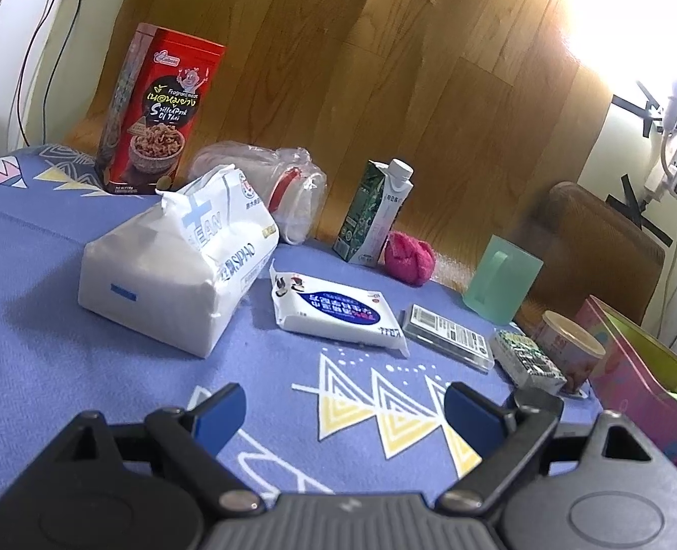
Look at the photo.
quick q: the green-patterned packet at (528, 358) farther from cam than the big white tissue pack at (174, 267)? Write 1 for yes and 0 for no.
1
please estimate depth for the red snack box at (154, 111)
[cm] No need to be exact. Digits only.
33
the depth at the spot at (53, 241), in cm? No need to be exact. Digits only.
22
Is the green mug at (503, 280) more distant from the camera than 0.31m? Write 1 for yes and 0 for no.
1
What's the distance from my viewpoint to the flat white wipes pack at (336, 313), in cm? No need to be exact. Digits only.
27
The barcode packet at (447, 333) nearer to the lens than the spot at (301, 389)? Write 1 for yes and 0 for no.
0
